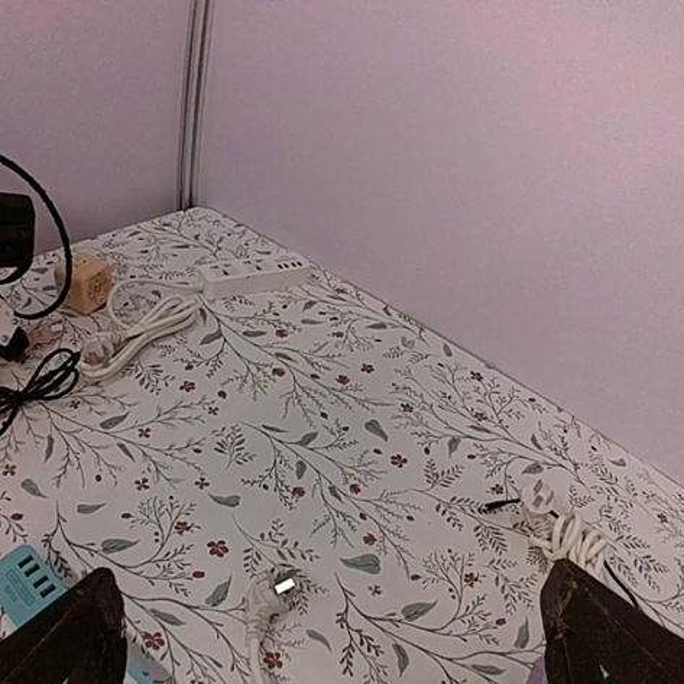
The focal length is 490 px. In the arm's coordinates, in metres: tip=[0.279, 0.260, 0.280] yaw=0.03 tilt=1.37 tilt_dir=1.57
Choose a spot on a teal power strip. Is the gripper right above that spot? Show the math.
Teal power strip: pixel (28, 582)
Where the gripper would land: below the image
Gap right in the image ≈ -0.184 m
Gap up in the image ≈ 0.085 m
Image right, in the arm's axes = (cos(yaw), sin(yaw)) = (cos(0.03), sin(0.03)) = (1.000, 0.030)
Image up, in the arm's axes = (-sin(yaw), cos(yaw)) = (-0.030, 1.000)
Move = gap right × image right + gap up × image up = -0.184 × (1.000, 0.030) + 0.085 × (-0.030, 1.000) = (-0.187, 0.079) m
Goal = tip + move = (0.279, 0.260) + (-0.187, 0.079) = (0.092, 0.339) m
Length of the move = √((-0.187)² + 0.079²) = 0.203 m
Lined up (within 0.02 m)? 0.203 ≥ 0.02, so no
